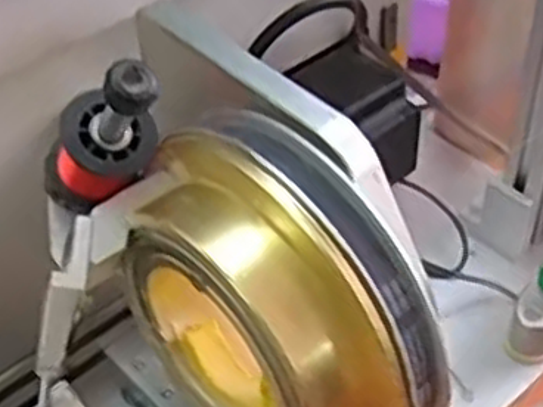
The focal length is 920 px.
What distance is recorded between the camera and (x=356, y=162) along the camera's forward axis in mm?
254

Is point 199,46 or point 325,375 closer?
point 325,375

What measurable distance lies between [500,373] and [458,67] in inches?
7.08

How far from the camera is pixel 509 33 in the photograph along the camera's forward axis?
473 mm

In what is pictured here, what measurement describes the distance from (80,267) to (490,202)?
0.870 ft

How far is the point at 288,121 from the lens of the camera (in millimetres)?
260

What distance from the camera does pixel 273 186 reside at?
245mm

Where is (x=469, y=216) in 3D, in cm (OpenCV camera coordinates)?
(10.5, 0.6, 48.2)

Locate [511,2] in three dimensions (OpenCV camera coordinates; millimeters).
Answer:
(121, -101, 462)

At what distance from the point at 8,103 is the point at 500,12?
0.249 metres

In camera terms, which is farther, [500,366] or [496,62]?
[496,62]

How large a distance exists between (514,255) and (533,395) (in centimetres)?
7.4

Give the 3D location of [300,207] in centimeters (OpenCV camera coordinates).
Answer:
(0.8, 0.1, 24.1)

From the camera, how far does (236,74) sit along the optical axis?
0.274 meters

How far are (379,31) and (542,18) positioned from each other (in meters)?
0.115

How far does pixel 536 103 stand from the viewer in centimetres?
41.3

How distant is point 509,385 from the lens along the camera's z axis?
0.418 meters

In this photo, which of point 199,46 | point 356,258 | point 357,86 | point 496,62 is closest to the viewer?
point 356,258

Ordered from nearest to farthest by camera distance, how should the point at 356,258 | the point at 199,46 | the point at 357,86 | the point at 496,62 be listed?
the point at 356,258 < the point at 199,46 < the point at 357,86 < the point at 496,62

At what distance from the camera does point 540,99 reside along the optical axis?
41.0 centimetres

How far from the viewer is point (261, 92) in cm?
26.9

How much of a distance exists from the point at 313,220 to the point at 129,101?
0.187ft

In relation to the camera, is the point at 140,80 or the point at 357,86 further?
the point at 357,86
